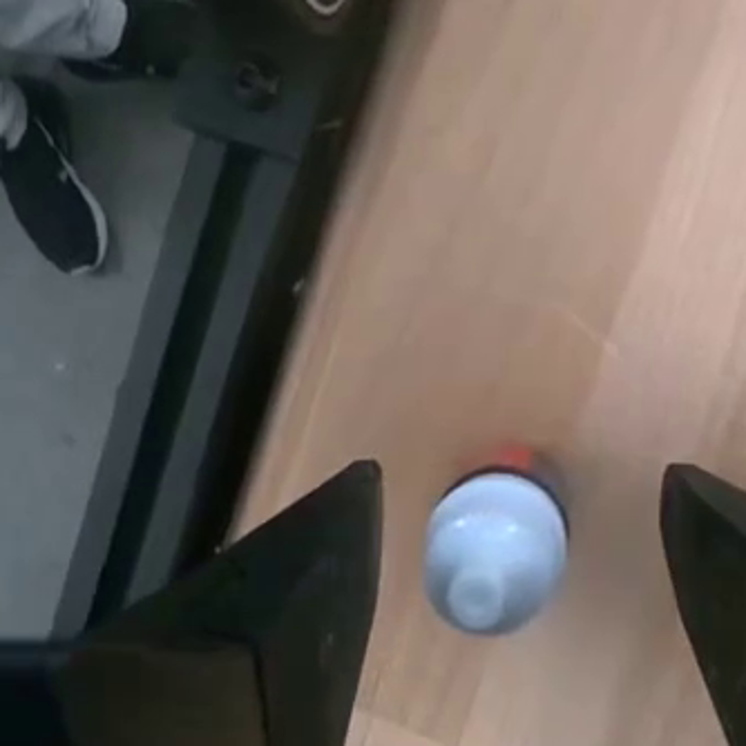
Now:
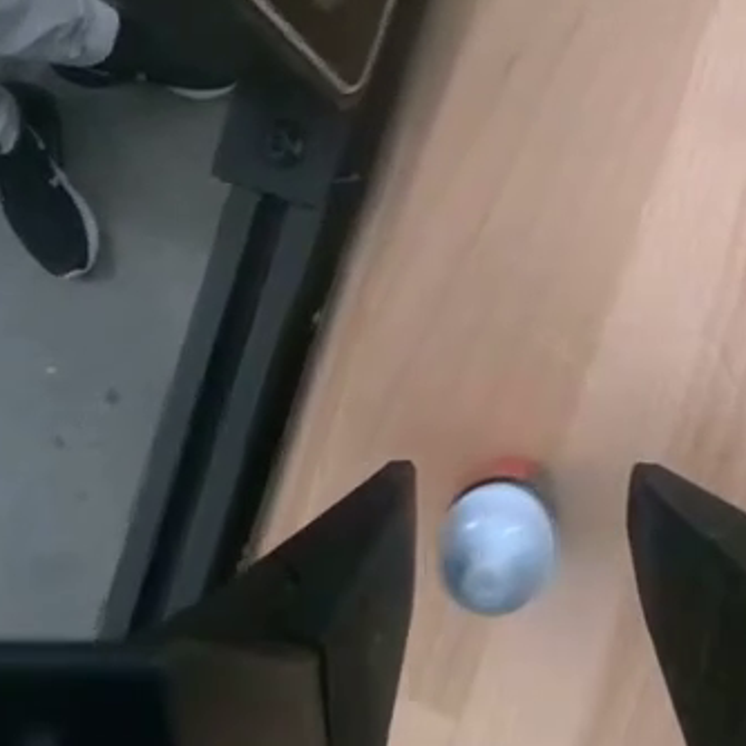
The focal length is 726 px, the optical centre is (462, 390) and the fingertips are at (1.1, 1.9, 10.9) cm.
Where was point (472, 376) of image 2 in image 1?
[472, 348]
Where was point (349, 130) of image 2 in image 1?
[330, 67]
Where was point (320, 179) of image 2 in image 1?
[298, 126]
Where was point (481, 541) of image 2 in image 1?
[472, 545]
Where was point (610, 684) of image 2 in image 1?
[629, 713]
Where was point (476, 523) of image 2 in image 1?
[468, 522]
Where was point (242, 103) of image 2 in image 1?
[207, 38]
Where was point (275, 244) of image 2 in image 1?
[244, 201]
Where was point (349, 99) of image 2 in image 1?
[327, 22]
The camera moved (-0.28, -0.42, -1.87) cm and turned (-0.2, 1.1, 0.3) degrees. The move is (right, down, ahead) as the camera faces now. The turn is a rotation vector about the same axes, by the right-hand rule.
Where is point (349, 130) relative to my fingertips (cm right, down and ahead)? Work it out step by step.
Match in image 1: (330, 67)
Lens distortion: small
Without the rotation = (330, 67) rotated by (0.2, -1.1, -0.3) degrees = (314, 63)
Parallax in y = 63 - 130 = -67 px
Pixels from centre = 63 - 390 = -327 px
Depth = (focal length * move down - pixels from centre * move ahead) / parallax = (726 * (-0.42) - (-327) * (-1.87)) / (-67) = (-304.92 - 611.49) / (-67) = -916.41 / (-67) = 13.7 cm
Right of the camera = (x - centre x) * depth / focal length = (349 - 462) * 13.7 / 726 = -2.1 cm
Down from the camera = (y - centre y) * depth / focal length = (130 - 390) * 13.7 / 726 = -4.9 cm
Offset = (right, down, depth) - fingertips = (-2.1, -4.9, 13.7) - (1.1, 1.9, 10.9) = (-3.2, -6.8, 2.8) cm
Between the fingers? no
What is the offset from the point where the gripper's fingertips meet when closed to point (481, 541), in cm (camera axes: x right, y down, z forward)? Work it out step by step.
Match in image 1: (472, 545)
Lens distortion: small
Without the rotation = (472, 545) rotated by (0.2, -1.1, -0.3) degrees = (459, 542)
Parallax in x = 459 - 481 = -22 px
Pixels from centre = 459 - 462 = -3 px
Depth = (focal length * move right - pixels from centre * move ahead) / parallax = (726 * (-0.28) - (-3) * (-1.87)) / (-22) = (-203.28 - 5.61) / (-22) = -208.89 / (-22) = 9.5 cm
Right of the camera = (x - centre x) * depth / focal length = (481 - 462) * 9.5 / 726 = 0.2 cm
Down from the camera = (y - centre y) * depth / focal length = (541 - 390) * 9.5 / 726 = 2.0 cm
Offset = (right, down, depth) - fingertips = (0.2, 2.0, 9.5) - (1.1, 1.9, 10.9) = (-0.9, 0.1, -1.4) cm
Between the fingers? yes
